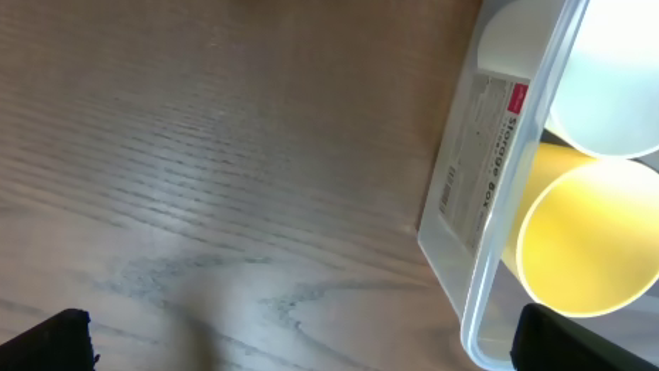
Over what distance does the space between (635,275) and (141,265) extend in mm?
263

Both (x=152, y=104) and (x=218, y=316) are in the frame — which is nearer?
(x=152, y=104)

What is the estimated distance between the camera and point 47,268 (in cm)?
26.6

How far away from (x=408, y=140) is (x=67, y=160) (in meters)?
0.20

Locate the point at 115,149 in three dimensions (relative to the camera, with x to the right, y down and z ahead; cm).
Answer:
(-12.1, -2.0, 24.9)

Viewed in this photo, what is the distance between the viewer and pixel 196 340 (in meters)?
0.30

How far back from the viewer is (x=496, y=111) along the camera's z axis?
0.682 feet

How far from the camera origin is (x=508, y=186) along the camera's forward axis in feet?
0.61

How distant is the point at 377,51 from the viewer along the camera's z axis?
25.5cm

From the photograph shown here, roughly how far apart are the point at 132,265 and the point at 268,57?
15.0cm

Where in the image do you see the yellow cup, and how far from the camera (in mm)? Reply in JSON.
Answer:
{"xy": [595, 231], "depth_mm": 243}

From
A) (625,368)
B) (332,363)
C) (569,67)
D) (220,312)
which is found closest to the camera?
(625,368)

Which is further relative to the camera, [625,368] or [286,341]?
[286,341]

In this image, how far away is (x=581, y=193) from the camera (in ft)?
0.82

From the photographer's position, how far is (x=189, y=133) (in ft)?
0.83

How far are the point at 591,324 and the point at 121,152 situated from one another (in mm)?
340

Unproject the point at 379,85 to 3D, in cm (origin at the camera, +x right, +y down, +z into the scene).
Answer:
(2.7, -5.7, 26.2)

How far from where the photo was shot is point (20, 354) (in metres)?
0.07
